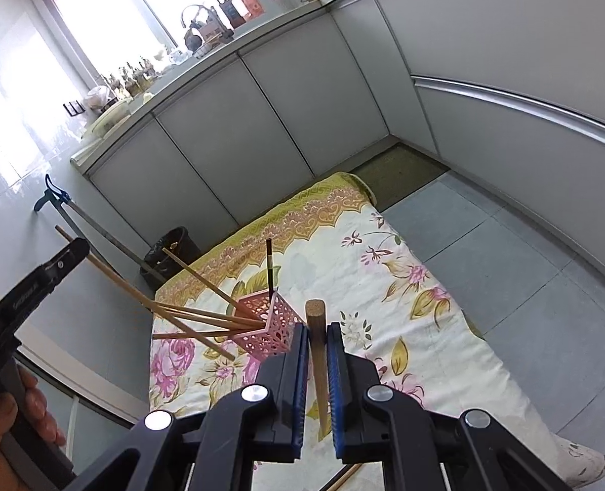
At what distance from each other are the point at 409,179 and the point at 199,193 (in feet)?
2.810

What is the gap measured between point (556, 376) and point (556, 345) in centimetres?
7.4

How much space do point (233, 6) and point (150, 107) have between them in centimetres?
82.7

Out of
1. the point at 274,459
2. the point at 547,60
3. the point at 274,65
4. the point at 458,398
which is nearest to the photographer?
the point at 274,459

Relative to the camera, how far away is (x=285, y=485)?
30.5 centimetres

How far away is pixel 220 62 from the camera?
3.299 feet

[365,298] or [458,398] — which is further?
[365,298]

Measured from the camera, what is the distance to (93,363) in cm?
66.4

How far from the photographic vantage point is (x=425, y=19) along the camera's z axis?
0.570 m

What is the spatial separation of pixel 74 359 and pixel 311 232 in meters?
0.602

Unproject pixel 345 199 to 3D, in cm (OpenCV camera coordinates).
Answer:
(9.3, -10.0, 67.8)

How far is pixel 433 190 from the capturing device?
1038mm

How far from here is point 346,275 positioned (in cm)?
52.4

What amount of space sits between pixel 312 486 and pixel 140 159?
123.6 cm

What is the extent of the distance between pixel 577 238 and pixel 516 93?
0.355 meters

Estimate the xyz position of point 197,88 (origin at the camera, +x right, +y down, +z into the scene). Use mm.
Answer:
(-405, -600, 1034)

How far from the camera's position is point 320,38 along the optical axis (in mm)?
1033

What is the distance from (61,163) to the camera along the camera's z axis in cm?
93.8

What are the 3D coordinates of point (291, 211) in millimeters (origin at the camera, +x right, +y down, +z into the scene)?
(-26, -83, 752)

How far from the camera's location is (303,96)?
115.2 centimetres

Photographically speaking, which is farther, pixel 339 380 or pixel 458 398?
pixel 458 398

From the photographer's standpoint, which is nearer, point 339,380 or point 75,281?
point 339,380

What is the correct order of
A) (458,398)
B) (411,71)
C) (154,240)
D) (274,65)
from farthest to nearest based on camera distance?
(154,240), (274,65), (411,71), (458,398)
